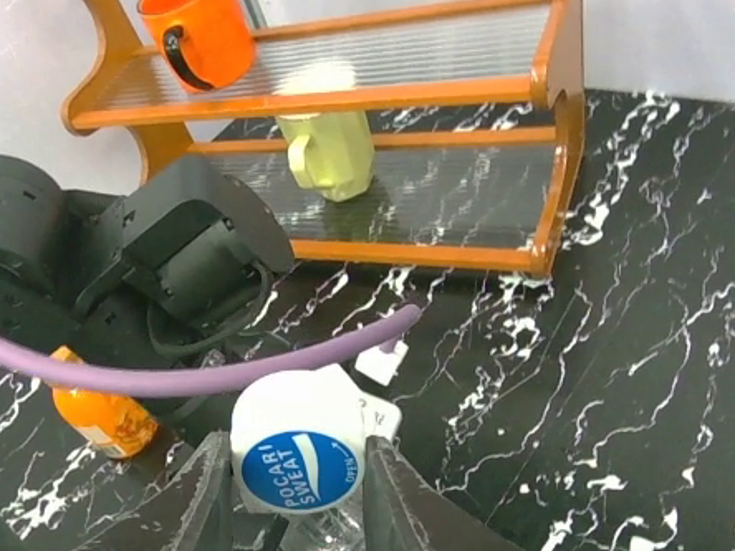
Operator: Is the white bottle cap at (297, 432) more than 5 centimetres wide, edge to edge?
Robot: no
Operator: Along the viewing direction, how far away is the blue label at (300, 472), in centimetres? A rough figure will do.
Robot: Its depth is about 13 centimetres.
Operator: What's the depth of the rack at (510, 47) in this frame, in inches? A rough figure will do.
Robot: About 20 inches.
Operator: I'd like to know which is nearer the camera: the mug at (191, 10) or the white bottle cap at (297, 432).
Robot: The white bottle cap is nearer.
